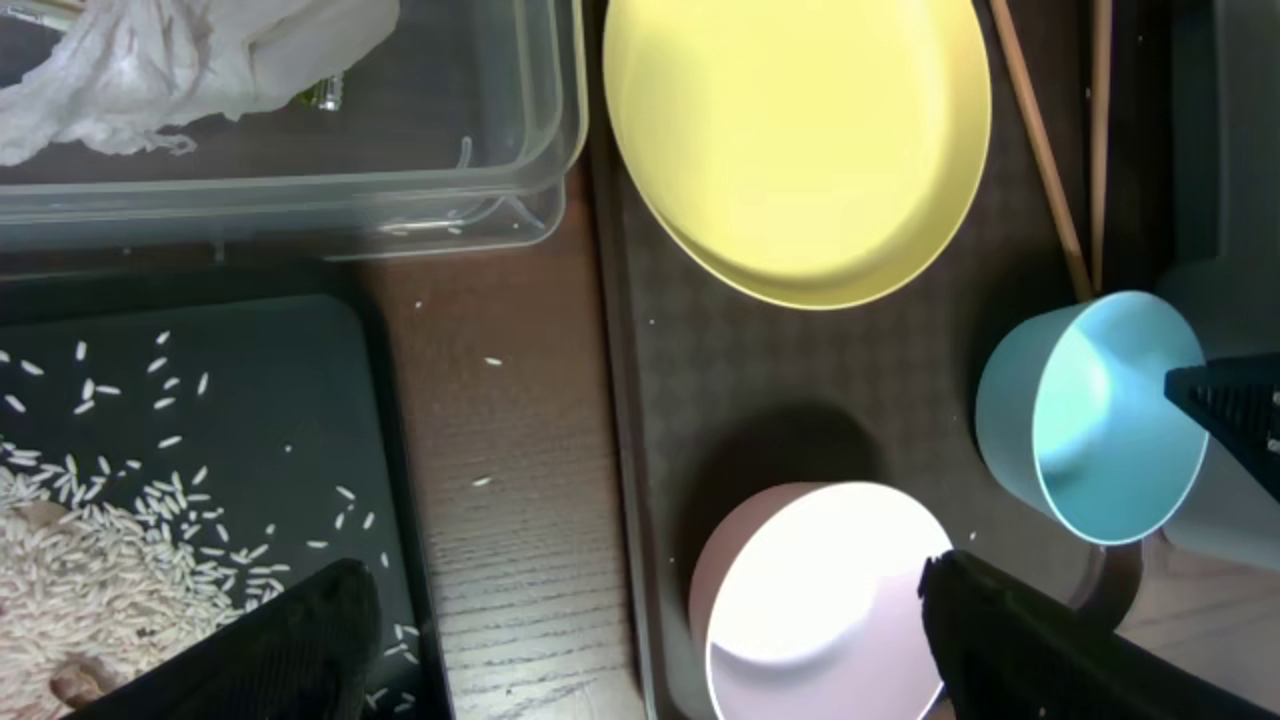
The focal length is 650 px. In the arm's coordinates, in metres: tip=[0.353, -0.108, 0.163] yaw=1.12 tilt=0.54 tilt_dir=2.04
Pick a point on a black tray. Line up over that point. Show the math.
Black tray: at (291, 427)
Spot straight below the gripper: (494, 433)
Offset right in the image ≈ -0.071 m
Offset up in the image ≈ 0.005 m
Image right, in the arm's axes = (cos(yaw), sin(yaw)) = (cos(1.12), sin(1.12)) = (0.436, 0.900)
Image up, in the arm's axes = (-sin(yaw), cos(yaw)) = (-0.900, 0.436)
Move = offset right × image right + offset up × image up = -0.071 × (0.436, 0.900) + 0.005 × (-0.900, 0.436) = (-0.035, -0.062) m
Goal = tip + move = (0.353, -0.108) + (-0.035, -0.062) = (0.318, -0.170) m
Length of the move = √((-0.035)² + (-0.062)²) = 0.071 m
Already lined up (within 0.02 m)? 0.071 ≥ 0.02, so no
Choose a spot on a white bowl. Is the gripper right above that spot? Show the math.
White bowl: at (807, 623)
Spot straight below the gripper: (494, 433)
Offset right in the image ≈ 0.140 m
Offset up in the image ≈ -0.092 m
Image right, in the arm's axes = (cos(yaw), sin(yaw)) = (cos(1.12), sin(1.12)) = (0.436, 0.900)
Image up, in the arm's axes = (-sin(yaw), cos(yaw)) = (-0.900, 0.436)
Move = offset right × image right + offset up × image up = 0.140 × (0.436, 0.900) + (-0.092) × (-0.900, 0.436) = (0.144, 0.086) m
Goal = tip + move = (0.353, -0.108) + (0.144, 0.086) = (0.497, -0.022) m
Length of the move = √(0.144² + 0.086²) = 0.168 m
Lined up (within 0.02 m)? 0.168 ≥ 0.02, so no
